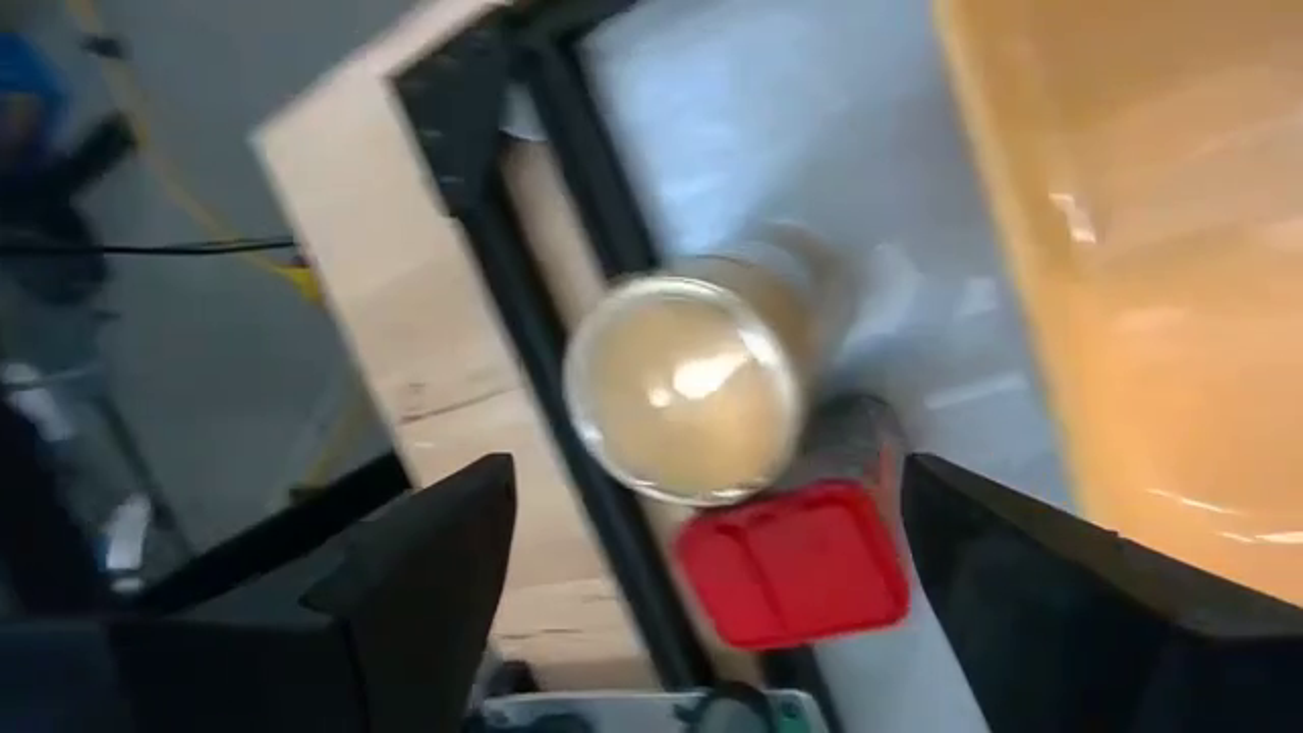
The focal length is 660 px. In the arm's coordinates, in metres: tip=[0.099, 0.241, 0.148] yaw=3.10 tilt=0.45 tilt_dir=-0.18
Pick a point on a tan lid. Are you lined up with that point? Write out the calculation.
Tan lid: at (683, 387)
Spot straight below the gripper: (788, 403)
Error right in the picture ≈ -0.025 m
Error up in the picture ≈ 0.001 m
Picture right, in the arm's axes = (cos(yaw), sin(yaw)) = (cos(3.10), sin(3.10)) = (-0.999, 0.042)
Picture up, in the arm's axes = (-sin(yaw), cos(yaw)) = (-0.042, -0.999)
Move = error right * picture right + error up * picture up = -0.025 * (-0.999, 0.042) + 0.001 * (-0.042, -0.999) = (0.025, -0.002) m
Target = tip + move = (0.099, 0.241) + (0.025, -0.002) = (0.124, 0.239) m
Distance to move = sqrt(0.025^2 + (-0.002)^2) = 0.025 m
Lined up (within 0.02 m)? 0.025 >= 0.02, so no
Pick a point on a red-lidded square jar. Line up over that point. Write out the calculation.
Red-lidded square jar: at (792, 565)
Spot straight below the gripper: (788, 403)
Error right in the picture ≈ -0.001 m
Error up in the picture ≈ -0.053 m
Picture right, in the arm's axes = (cos(yaw), sin(yaw)) = (cos(3.10), sin(3.10)) = (-0.999, 0.042)
Picture up, in the arm's axes = (-sin(yaw), cos(yaw)) = (-0.042, -0.999)
Move = error right * picture right + error up * picture up = -0.001 * (-0.999, 0.042) + (-0.053) * (-0.042, -0.999) = (0.003, 0.053) m
Target = tip + move = (0.099, 0.241) + (0.003, 0.053) = (0.102, 0.294) m
Distance to move = sqrt(0.003^2 + 0.053^2) = 0.053 m
Lined up before moving (within 0.02 m)? 0.053 >= 0.02, so no
